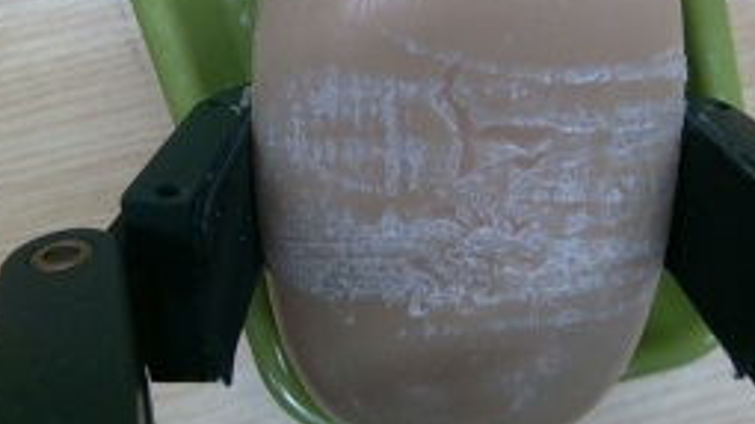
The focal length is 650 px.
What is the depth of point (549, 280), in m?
0.07
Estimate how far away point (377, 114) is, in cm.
6.6
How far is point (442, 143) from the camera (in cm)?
6.7
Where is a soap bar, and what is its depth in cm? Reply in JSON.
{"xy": [469, 60], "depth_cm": 6.4}
